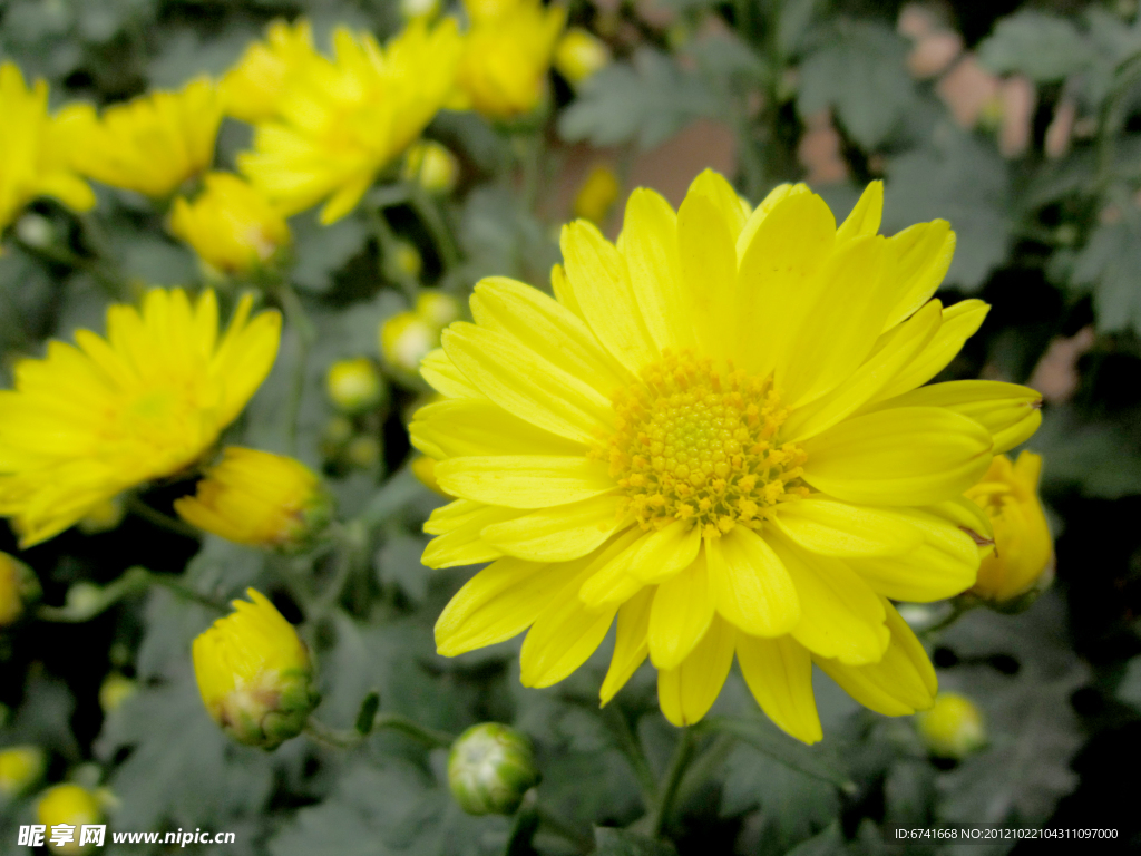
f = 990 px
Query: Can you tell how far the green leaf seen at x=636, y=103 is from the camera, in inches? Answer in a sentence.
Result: Its depth is about 5.5in.
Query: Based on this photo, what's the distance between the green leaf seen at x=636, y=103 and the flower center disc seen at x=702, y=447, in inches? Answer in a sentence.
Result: That's roughly 3.0in.
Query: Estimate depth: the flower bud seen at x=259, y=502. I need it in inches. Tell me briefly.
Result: Approximately 3.6in.
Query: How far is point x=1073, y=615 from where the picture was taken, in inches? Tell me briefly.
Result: 4.7in from the camera.
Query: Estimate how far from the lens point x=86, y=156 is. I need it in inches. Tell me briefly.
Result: About 4.9in.
